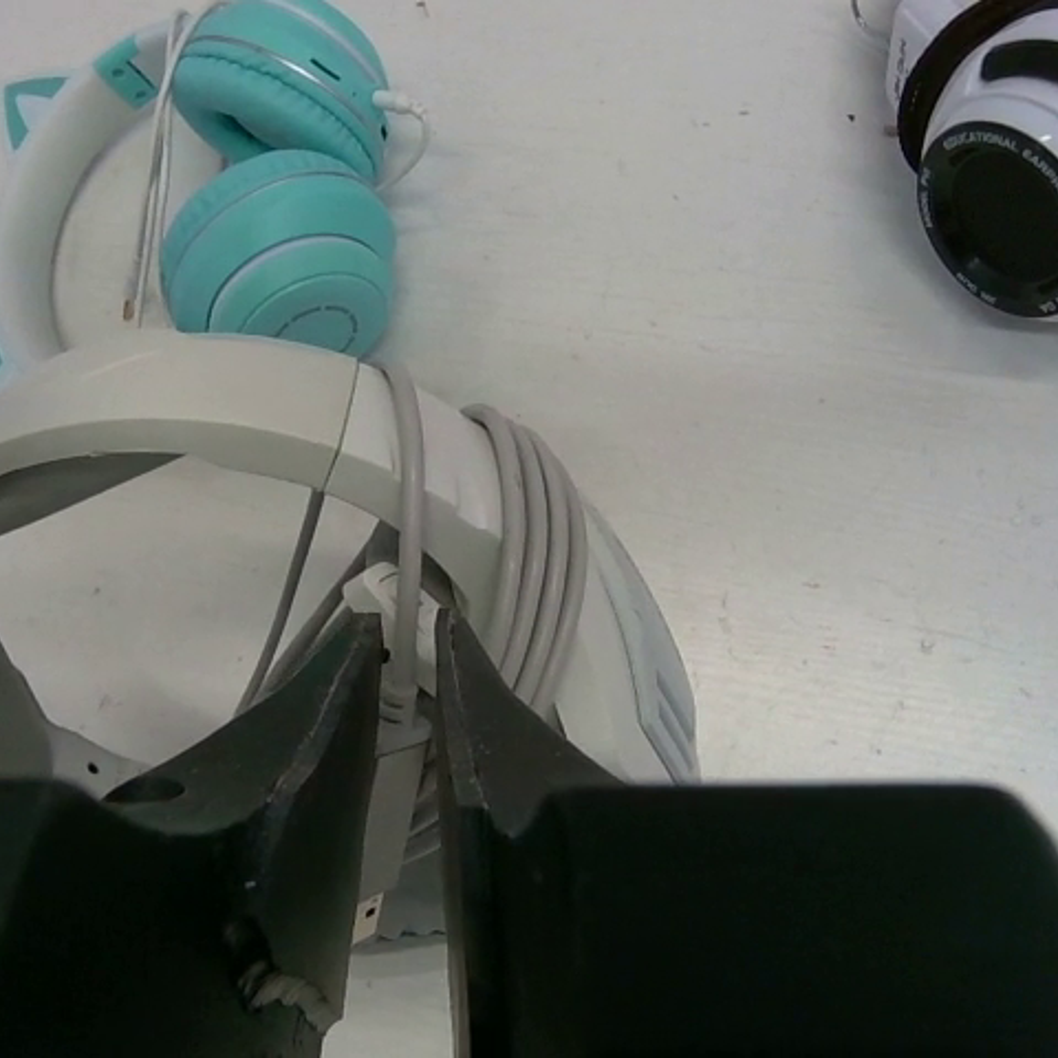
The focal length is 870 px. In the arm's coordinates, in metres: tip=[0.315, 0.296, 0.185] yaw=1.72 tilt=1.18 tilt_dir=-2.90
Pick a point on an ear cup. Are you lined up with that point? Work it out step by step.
Ear cup: pixel (281, 247)
Going straight down, the gripper lands at: (417, 646)
Gap right in the image ≈ -0.067 m
Gap up in the image ≈ 0.146 m
Image right, in the arm's axes = (cos(yaw), sin(yaw)) = (cos(1.72), sin(1.72)) = (-0.149, 0.989)
Image up, in the arm's axes = (-sin(yaw), cos(yaw)) = (-0.989, -0.149)
Move = gap right × image right + gap up × image up = -0.067 × (-0.149, 0.989) + 0.146 × (-0.989, -0.149) = (-0.134, -0.088) m
Goal = tip + move = (0.315, 0.296) + (-0.134, -0.088) = (0.181, 0.208) m
Distance to move = √((-0.134)² + (-0.088)²) = 0.160 m
Lined up (within 0.02 m)? 0.160 ≥ 0.02, so no
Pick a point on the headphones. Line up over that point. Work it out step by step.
Headphones: pixel (1017, 98)
Going straight down, the gripper lands at: (417, 646)
Gap right in the image ≈ 0.153 m
Gap up in the image ≈ 0.164 m
Image right, in the arm's axes = (cos(yaw), sin(yaw)) = (cos(1.72), sin(1.72)) = (-0.149, 0.989)
Image up, in the arm's axes = (-sin(yaw), cos(yaw)) = (-0.989, -0.149)
Move = gap right × image right + gap up × image up = 0.153 × (-0.149, 0.989) + 0.164 × (-0.989, -0.149) = (-0.185, 0.127) m
Goal = tip + move = (0.315, 0.296) + (-0.185, 0.127) = (0.130, 0.423) m
Distance to move = √((-0.185)² + 0.127²) = 0.224 m
Lined up before moving (within 0.02 m)? 0.224 ≥ 0.02, so no
